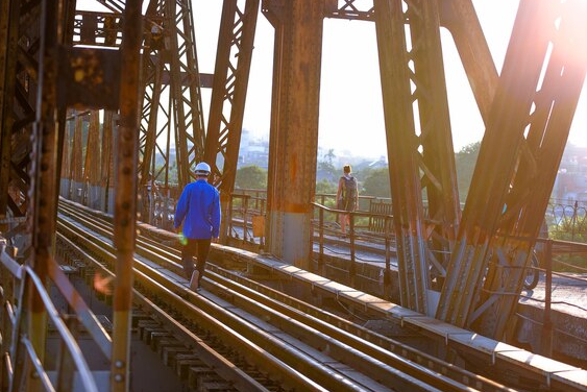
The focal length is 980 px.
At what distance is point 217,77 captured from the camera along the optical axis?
18.8 m

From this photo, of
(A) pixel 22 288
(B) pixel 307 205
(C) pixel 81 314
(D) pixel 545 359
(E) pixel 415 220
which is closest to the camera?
(C) pixel 81 314

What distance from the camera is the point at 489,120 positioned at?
29.4 ft

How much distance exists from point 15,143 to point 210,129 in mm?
9522

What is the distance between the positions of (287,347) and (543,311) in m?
3.39

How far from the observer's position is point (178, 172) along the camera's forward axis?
936 inches

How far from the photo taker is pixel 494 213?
9094mm

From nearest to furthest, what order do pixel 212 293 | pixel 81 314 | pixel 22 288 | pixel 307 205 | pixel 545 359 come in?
pixel 81 314
pixel 22 288
pixel 545 359
pixel 212 293
pixel 307 205

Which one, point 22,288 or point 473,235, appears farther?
point 473,235

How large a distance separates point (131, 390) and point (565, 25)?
5.17 meters

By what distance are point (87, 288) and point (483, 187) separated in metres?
8.39

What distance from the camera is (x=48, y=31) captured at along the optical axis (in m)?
4.71

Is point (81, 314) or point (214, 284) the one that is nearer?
point (81, 314)

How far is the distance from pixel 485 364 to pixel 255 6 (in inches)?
409

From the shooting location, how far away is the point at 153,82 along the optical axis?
2688cm

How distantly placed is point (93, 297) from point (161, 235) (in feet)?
22.3

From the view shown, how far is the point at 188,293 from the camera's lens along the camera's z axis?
12817mm

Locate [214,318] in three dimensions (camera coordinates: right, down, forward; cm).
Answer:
(-87, 134, 1078)

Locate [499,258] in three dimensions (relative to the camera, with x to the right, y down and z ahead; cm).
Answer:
(200, 60, 951)

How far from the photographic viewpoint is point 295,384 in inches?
314

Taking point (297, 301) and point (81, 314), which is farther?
point (297, 301)

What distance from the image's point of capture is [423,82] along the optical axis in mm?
10575

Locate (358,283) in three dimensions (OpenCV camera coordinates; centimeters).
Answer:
(102, 138, 1556)
